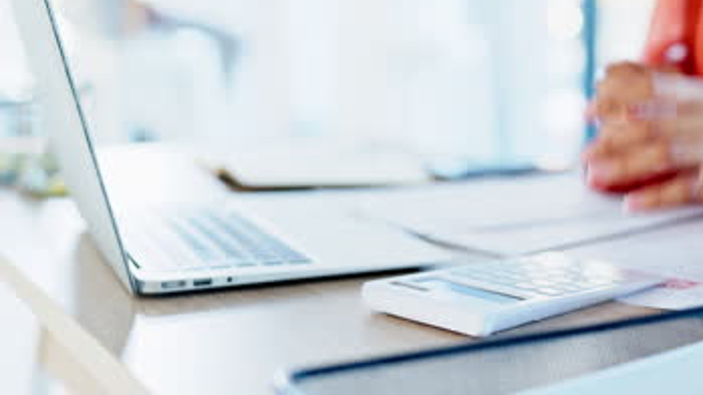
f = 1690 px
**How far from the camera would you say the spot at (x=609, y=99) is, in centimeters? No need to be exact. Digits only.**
115

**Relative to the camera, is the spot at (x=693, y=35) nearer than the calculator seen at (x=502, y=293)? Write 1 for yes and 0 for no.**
0

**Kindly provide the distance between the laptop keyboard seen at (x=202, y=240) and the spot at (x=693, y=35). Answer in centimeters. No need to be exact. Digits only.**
55

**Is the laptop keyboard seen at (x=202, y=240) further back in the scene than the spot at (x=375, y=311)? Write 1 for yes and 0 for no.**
1

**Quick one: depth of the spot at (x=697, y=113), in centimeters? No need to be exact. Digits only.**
107

